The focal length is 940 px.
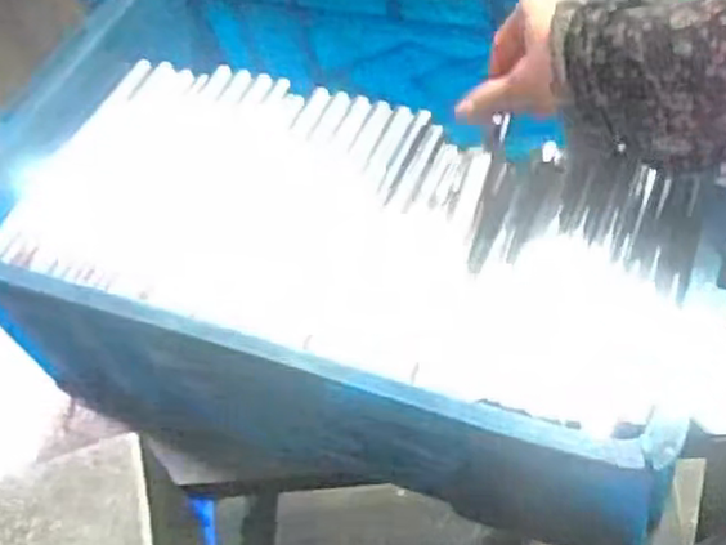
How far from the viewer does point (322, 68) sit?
75.2cm

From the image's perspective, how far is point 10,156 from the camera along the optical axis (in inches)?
24.82

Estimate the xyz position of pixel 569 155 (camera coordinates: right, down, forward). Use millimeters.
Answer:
(113, -64, 507)

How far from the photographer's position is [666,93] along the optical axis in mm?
455

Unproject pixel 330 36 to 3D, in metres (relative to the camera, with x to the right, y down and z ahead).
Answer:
(-0.022, -0.176, 0.726)

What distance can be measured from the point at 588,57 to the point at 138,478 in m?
0.293

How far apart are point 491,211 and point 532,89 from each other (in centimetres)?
8.0

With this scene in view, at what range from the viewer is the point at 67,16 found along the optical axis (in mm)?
1456

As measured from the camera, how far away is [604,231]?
51.6 centimetres

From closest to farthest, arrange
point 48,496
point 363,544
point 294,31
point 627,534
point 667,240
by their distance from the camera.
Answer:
point 48,496 < point 667,240 < point 627,534 < point 294,31 < point 363,544

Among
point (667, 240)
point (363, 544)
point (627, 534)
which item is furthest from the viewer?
point (363, 544)

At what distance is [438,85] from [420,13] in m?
0.061

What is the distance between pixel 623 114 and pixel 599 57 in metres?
0.031

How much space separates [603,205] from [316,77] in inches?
12.59

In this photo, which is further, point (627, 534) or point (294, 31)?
point (294, 31)

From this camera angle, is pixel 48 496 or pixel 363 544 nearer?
pixel 48 496

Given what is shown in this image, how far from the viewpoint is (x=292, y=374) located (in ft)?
1.626

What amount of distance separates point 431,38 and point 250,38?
0.148 m

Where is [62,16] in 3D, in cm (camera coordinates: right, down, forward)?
(-42.1, -36.4, 144.9)

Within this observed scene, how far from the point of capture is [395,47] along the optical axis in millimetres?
711

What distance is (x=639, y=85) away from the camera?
0.462 metres

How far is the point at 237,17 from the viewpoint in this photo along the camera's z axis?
0.741 meters

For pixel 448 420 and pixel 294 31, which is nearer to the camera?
pixel 448 420
